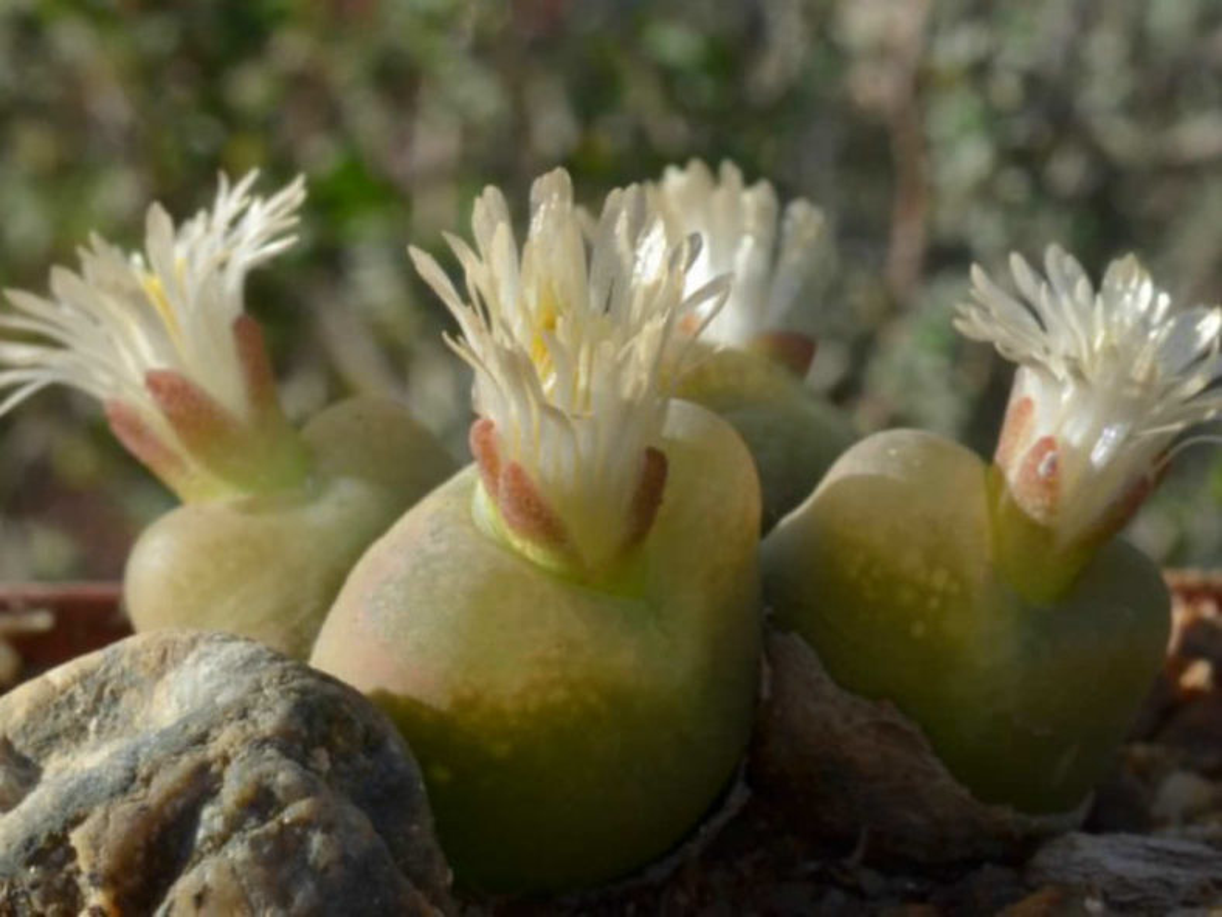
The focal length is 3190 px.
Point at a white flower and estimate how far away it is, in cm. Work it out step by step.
Pixel: (569, 365)
Endpoints: (560, 169), (579, 567)
Apparent size = √((579 - 560)² + (567 - 169)²) = 398 px
Real size ≈ 1.8 cm
Depth = focal length · real size / apparent size = 3190 · 1.8 / 398 = 14.4 cm
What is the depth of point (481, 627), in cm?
14.7
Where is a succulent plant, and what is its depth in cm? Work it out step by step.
Pixel: (566, 562)
Endpoints: (554, 885), (566, 177)
Apparent size = √((566 - 554)² + (885 - 177)²) = 708 px
Real size ≈ 3.3 cm
Depth = focal length · real size / apparent size = 3190 · 3.3 / 708 = 14.9 cm
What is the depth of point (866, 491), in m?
0.158
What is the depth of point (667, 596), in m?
0.150
